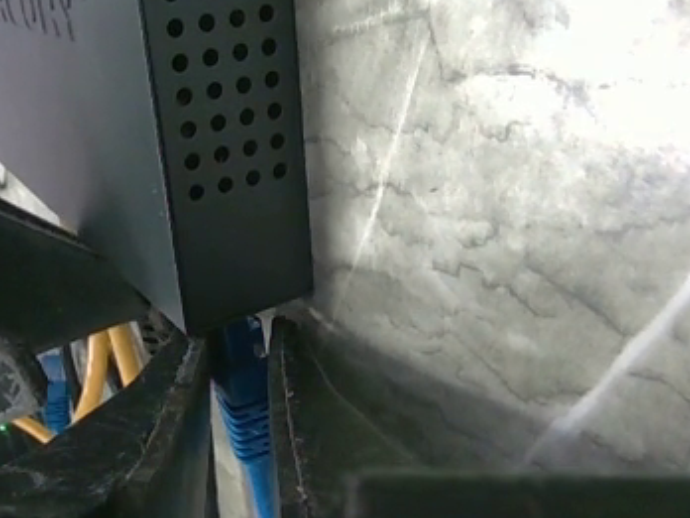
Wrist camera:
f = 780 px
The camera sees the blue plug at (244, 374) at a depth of 145 mm.
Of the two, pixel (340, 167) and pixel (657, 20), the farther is pixel (340, 167).
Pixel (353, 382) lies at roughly 137 mm from the camera.
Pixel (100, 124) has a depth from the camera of 134 mm.
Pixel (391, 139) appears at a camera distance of 109 mm.
